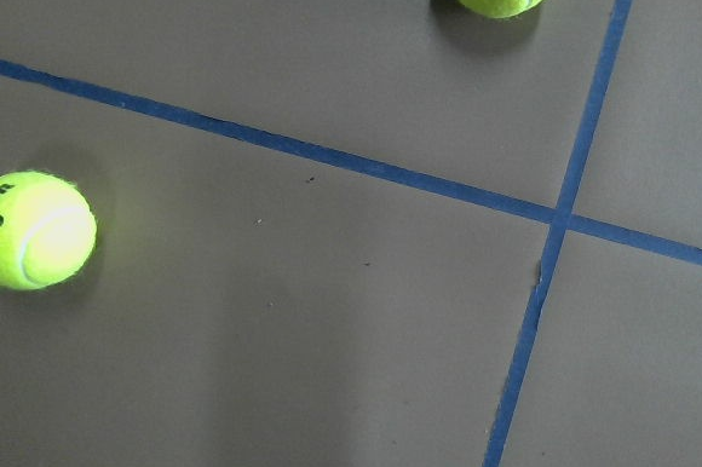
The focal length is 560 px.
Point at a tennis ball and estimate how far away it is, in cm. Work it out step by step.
Pixel: (46, 220)
Edges: (47, 174), (47, 284)
Size in the image = 284 - 174 = 110 px
Actual size: about 6.3 cm
Depth = focal length * actual size / size in the image = 560 * 6.3 / 110 = 32.1 cm
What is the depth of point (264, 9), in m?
0.35
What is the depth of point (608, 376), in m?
0.35
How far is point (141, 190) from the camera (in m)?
0.36
